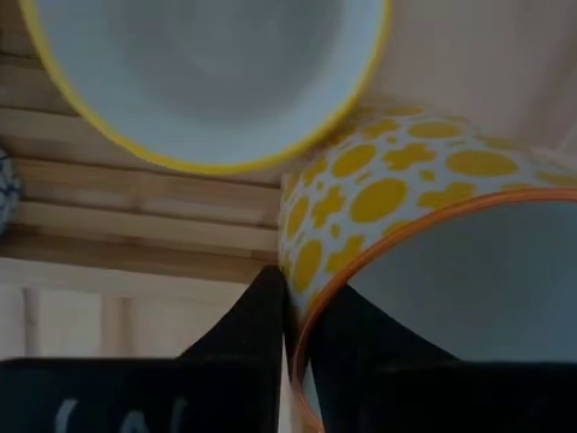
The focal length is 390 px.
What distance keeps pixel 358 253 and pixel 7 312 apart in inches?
11.06

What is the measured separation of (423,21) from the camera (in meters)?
0.196

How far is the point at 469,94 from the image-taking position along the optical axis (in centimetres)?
21.3

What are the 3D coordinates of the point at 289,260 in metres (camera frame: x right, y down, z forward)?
(0.000, 0.012, 0.103)

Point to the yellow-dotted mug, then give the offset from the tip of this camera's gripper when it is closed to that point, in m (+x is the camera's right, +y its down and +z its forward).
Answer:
[405, 194], offset (0.022, -0.025, -0.024)

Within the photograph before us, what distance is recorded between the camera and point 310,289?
8.9 cm

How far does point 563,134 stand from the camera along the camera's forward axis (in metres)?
0.227

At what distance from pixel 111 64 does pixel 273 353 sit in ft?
0.271

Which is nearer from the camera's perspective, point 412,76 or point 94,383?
point 94,383

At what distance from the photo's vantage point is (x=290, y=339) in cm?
9.2

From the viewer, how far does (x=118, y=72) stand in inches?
3.89

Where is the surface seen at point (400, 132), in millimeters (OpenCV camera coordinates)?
(30, -22, 105)

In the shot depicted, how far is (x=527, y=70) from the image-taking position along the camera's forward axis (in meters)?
0.210

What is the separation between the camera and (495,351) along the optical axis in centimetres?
13.2

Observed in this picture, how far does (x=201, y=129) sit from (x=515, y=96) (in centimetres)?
18.4

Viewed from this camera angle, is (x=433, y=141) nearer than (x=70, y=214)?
Yes

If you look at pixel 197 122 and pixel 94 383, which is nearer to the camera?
pixel 94 383
